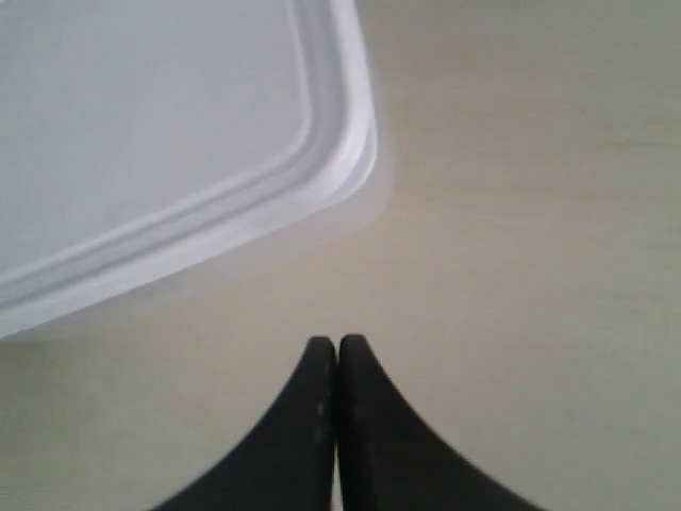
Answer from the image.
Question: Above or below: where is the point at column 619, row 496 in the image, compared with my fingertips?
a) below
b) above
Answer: a

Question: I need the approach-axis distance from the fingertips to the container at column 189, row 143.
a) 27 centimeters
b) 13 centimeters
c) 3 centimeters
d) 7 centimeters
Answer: b

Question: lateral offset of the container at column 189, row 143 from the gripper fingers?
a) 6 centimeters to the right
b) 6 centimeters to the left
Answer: b

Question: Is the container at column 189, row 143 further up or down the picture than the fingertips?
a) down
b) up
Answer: b

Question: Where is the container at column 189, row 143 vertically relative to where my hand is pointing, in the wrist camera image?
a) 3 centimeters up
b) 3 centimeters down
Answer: a

